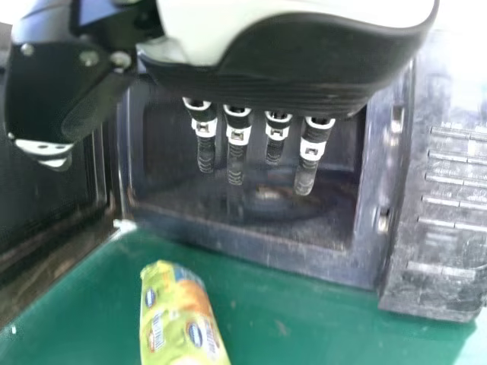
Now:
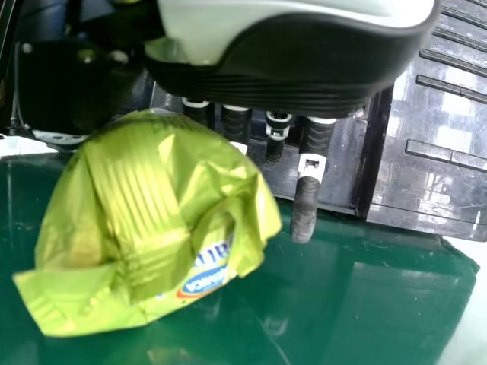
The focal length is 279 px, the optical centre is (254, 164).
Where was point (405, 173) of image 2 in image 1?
[406, 283]
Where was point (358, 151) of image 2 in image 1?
[380, 256]
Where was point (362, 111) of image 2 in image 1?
[384, 229]
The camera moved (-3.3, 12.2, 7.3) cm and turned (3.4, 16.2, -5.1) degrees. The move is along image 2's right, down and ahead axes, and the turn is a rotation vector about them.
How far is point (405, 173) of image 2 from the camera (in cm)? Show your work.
In image 1: (406, 283)
Lens distortion: too large to triangulate
Estimated depth ~ 15.8 cm
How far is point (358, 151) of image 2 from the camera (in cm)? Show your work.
In image 1: (380, 256)
Lens distortion: too large to triangulate
Estimated depth ~ 19.1 cm
